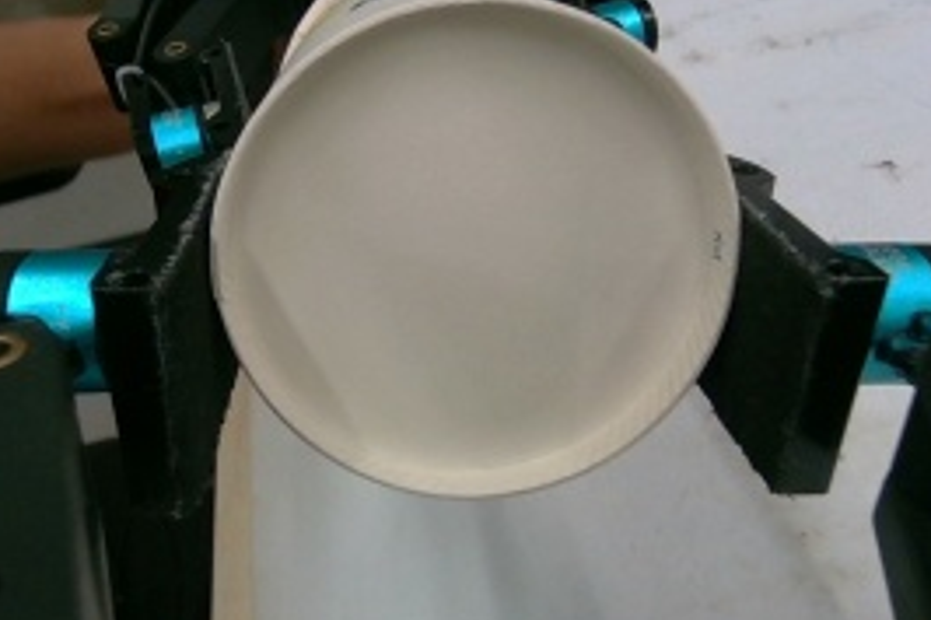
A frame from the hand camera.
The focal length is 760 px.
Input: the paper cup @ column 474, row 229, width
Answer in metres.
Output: 0.056
